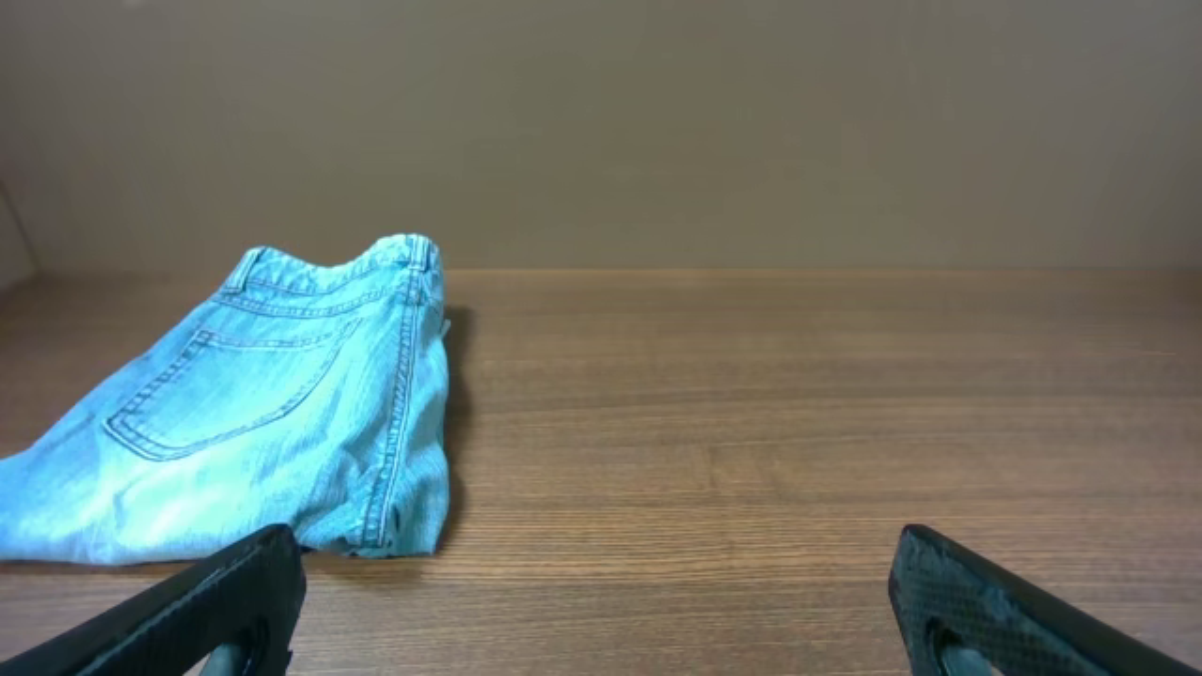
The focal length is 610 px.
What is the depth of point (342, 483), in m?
0.30
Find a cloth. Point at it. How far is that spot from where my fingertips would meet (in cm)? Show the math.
Where the fingertips would meet: at (596, 555), depth: about 9.5 cm
Cloth: at (265, 423), depth: about 34.3 cm
Forward = object depth - fingertip depth = 34.3 - 9.5 = 24.8 cm
Right of the fingertips: about -18.9 cm
Down from the fingertips: about 1.4 cm
Total distance = sqrt(forward^2 + right^2 + down^2) = sqrt(24.8^2 + (-18.9)^2 + 1.4^2) = 31.2 cm
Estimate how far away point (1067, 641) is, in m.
0.06
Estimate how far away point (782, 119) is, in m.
0.55
